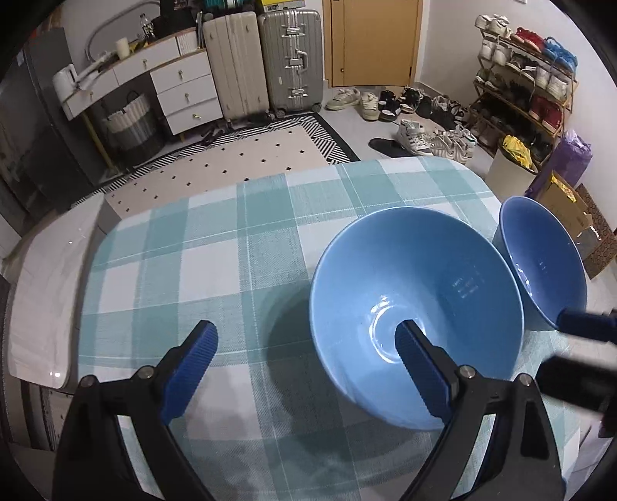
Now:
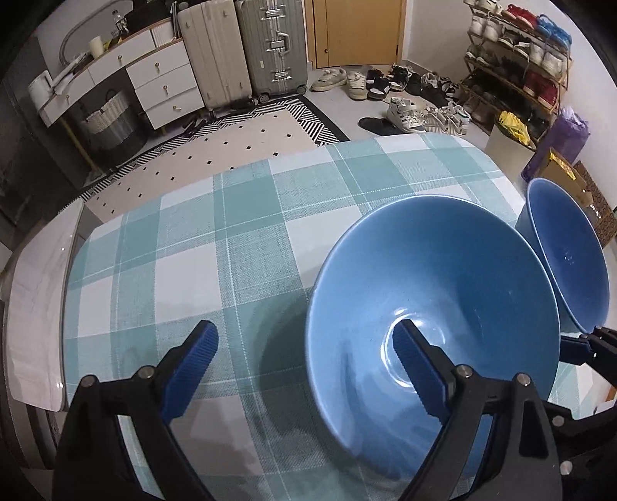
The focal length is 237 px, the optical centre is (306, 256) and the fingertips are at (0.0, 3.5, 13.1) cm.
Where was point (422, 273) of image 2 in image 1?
[407, 271]
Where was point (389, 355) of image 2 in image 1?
[377, 336]
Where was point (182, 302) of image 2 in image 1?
[204, 285]
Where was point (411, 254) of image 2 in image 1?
[397, 254]
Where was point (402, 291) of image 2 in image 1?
[389, 285]
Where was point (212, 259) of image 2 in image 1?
[234, 252]
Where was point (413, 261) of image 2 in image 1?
[399, 260]
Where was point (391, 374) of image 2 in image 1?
[379, 352]
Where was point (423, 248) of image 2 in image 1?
[408, 250]
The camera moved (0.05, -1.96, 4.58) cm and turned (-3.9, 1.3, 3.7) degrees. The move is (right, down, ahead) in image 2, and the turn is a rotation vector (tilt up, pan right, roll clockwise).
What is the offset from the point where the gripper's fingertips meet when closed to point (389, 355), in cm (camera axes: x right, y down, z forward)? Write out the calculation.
Same point in image 1: (377, 336)
Lens distortion: too large to triangulate
Depth ~ 15.1 cm
Right of the camera ~ 5.9 cm
Down from the camera ~ 7.1 cm
Offset = (right, down, depth) - fingertips = (5.9, 7.1, 15.1) - (0.0, 3.5, 13.1) = (5.9, 3.6, 2.0) cm
Would closing now pinch that exact spot? no
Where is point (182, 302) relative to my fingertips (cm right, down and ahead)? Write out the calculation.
Same point in image 1: (204, 285)
Lens distortion: too large to triangulate
Depth ~ 19.6 cm
Right of the camera ~ -11.5 cm
Down from the camera ~ 4.3 cm
Offset = (right, down, depth) - fingertips = (-11.5, 4.3, 19.6) - (0.0, 3.5, 13.1) = (-11.5, 0.8, 6.5) cm
Would closing now pinch that exact spot? no
